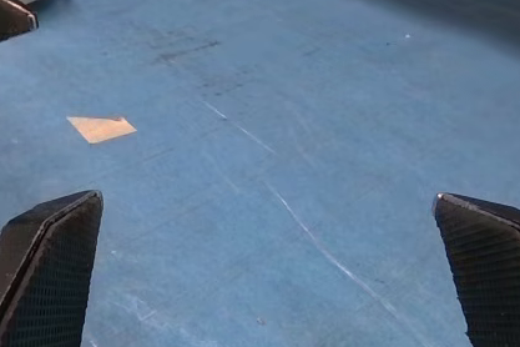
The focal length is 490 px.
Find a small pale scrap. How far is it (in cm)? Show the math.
Pixel: (96, 130)
Edge pixels: (77, 130), (135, 130)
Size in the image = 135 - 77 = 58 px
Actual size ≈ 2.9 cm
Depth = focal length * actual size / size in the image = 490 * 2.9 / 58 = 24.5 cm
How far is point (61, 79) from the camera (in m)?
0.287
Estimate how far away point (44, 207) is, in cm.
8.6
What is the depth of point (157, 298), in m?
0.172
